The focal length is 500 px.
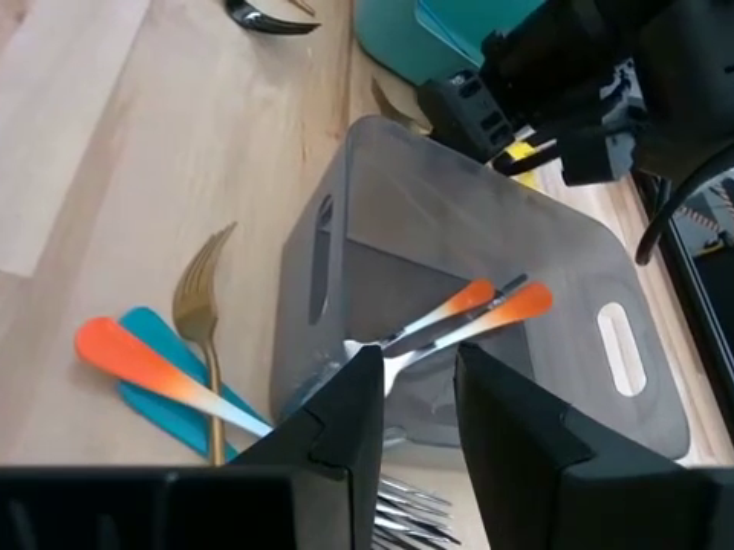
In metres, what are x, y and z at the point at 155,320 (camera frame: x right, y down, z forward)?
(-0.089, 0.019, 0.210)

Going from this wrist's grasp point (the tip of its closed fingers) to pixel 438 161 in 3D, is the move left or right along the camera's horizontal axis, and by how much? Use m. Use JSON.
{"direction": "right", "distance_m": 0.024}

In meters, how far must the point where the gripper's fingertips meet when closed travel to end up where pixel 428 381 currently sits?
0.17

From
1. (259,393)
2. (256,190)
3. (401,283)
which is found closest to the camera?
(259,393)

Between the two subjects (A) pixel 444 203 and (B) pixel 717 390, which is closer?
(A) pixel 444 203

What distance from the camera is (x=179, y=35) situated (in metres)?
0.30

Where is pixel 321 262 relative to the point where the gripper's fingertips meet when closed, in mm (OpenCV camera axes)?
(-31, -24, 92)

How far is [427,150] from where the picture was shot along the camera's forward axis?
9.68 inches

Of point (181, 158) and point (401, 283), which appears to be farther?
point (401, 283)

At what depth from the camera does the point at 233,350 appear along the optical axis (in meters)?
0.23

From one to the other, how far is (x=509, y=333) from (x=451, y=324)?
6.0 cm

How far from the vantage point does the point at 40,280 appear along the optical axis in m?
0.20

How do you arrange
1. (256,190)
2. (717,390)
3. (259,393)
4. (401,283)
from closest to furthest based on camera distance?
(259,393)
(256,190)
(401,283)
(717,390)

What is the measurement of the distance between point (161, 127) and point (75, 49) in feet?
0.18

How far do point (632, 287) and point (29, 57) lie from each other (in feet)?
1.12

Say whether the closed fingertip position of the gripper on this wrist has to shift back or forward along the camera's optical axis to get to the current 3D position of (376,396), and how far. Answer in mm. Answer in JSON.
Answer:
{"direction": "back", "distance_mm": 29}

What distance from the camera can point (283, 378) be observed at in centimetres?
21.7

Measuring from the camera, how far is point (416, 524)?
23.1 centimetres

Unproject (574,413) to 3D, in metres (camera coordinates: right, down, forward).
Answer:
(0.031, 0.021, 0.074)

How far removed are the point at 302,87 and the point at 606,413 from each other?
279 millimetres

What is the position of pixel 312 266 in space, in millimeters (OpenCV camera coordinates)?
(-23, -4, 213)

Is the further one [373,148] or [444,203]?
[444,203]

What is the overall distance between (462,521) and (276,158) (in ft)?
0.73

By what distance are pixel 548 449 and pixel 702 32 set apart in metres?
0.21

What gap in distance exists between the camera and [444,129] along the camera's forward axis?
273 millimetres

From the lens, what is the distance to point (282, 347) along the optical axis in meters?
0.23

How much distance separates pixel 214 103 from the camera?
0.950 ft
